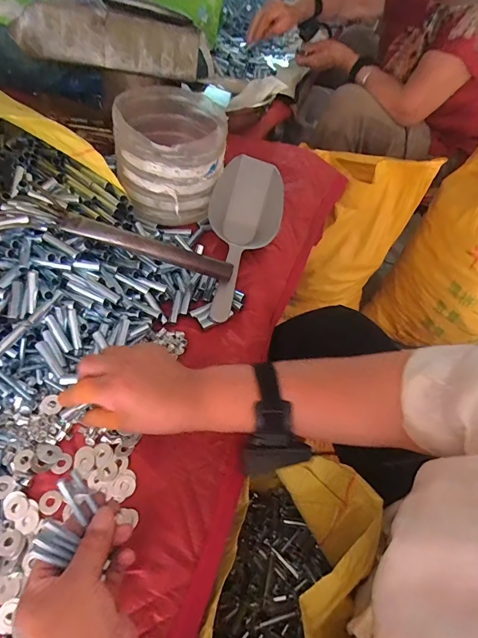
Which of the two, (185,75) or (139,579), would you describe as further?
(185,75)

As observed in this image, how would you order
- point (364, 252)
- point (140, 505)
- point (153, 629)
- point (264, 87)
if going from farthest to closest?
point (364, 252) > point (264, 87) > point (140, 505) > point (153, 629)

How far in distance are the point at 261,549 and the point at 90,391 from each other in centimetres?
33.6

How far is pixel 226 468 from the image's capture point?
0.410 m

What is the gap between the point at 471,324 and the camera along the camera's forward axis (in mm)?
882

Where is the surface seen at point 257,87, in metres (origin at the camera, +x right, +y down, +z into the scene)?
(0.035, -0.438, 0.729)

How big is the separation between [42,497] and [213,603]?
0.634 feet

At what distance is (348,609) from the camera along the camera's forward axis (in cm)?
42.5

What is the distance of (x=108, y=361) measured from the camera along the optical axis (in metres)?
0.362

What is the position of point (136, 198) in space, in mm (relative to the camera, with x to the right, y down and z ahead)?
(-148, -174, 556)

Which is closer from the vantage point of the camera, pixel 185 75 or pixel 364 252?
pixel 185 75

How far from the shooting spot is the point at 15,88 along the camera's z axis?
75.3 centimetres

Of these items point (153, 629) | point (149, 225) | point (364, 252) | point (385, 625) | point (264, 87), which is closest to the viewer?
point (385, 625)

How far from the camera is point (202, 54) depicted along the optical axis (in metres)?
0.739

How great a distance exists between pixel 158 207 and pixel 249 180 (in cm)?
15.9

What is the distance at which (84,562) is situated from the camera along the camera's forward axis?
0.929ft

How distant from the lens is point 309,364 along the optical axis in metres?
0.376

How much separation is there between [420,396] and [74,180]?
49.5cm

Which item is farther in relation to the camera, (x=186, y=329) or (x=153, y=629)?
(x=186, y=329)

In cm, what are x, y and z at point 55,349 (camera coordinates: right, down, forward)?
(-21.0, 3.5, 44.2)

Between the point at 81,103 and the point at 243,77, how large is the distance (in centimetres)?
34.8

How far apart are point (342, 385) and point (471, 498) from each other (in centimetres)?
13.1

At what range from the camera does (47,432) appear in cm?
41.3
